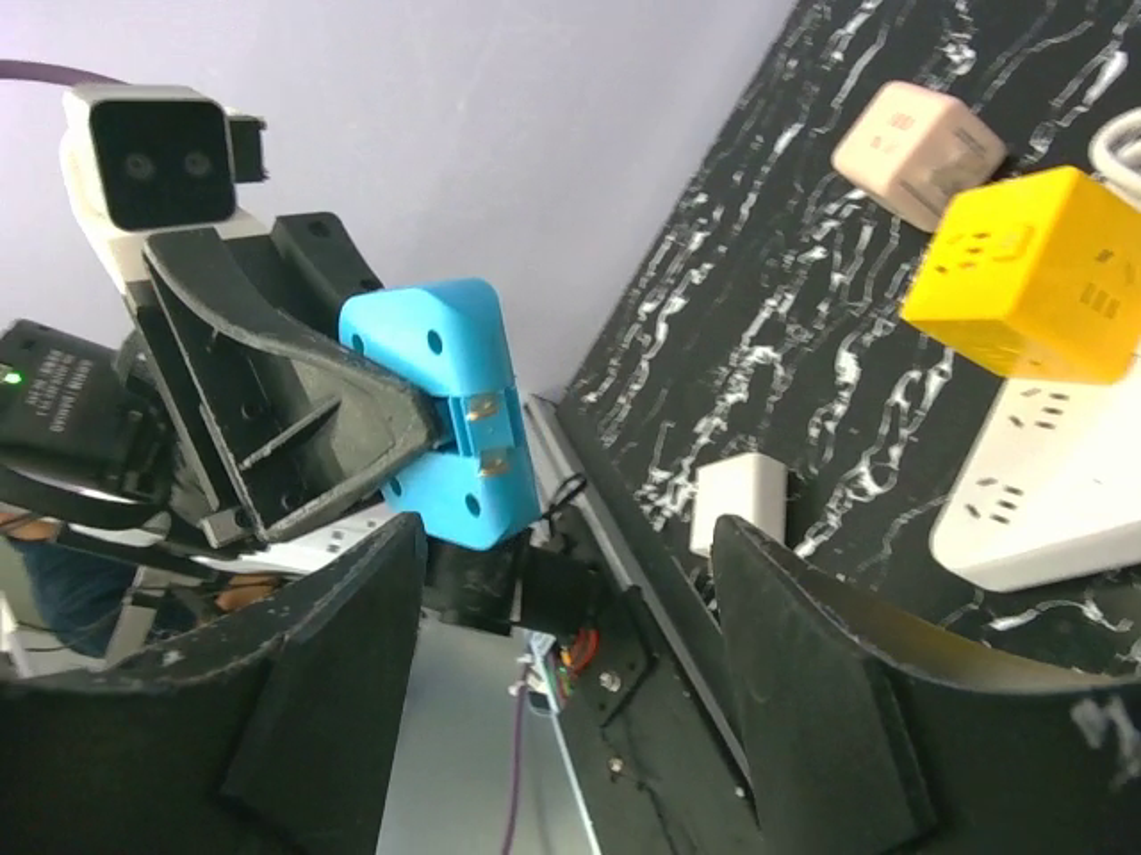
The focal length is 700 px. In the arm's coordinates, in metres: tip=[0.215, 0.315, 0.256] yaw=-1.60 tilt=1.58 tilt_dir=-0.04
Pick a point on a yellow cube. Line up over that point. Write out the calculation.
Yellow cube: at (1026, 268)
Going straight down, the gripper lands at: (1105, 732)
Error right in the image ≈ 0.076 m (measured parallel to the ground, though from here the point appears left of the landing spot)
Error up in the image ≈ 0.118 m
Image right, in the arm's axes = (cos(yaw), sin(yaw)) = (cos(-1.60), sin(-1.60)) = (-0.029, -1.000)
Image up, in the arm's axes = (-sin(yaw), cos(yaw)) = (1.000, -0.029)
Move = error right × image right + error up × image up = 0.076 × (-0.029, -1.000) + 0.118 × (1.000, -0.029) = (0.116, -0.079) m
New position = tip + move = (0.215, 0.315) + (0.116, -0.079) = (0.331, 0.236) m
Length of the move = √(0.116² + (-0.079)²) = 0.140 m
Lined up before moving (within 0.02 m)? 0.140 ≥ 0.02, so no
